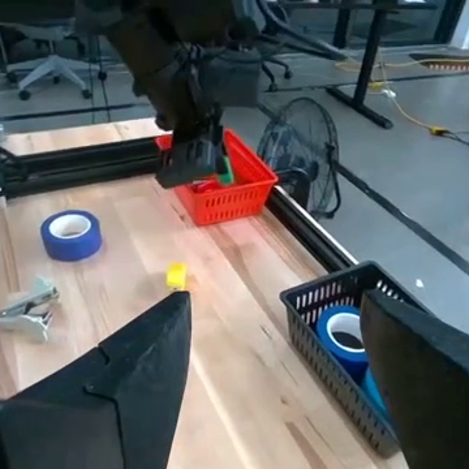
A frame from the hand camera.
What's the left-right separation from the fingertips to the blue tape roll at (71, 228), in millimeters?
left: 203 millimeters
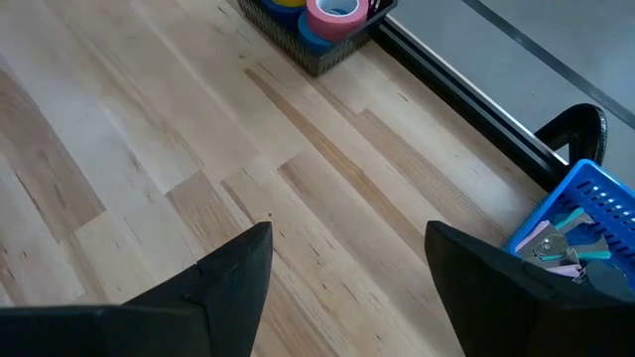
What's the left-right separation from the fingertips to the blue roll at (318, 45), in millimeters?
left: 15 millimeters
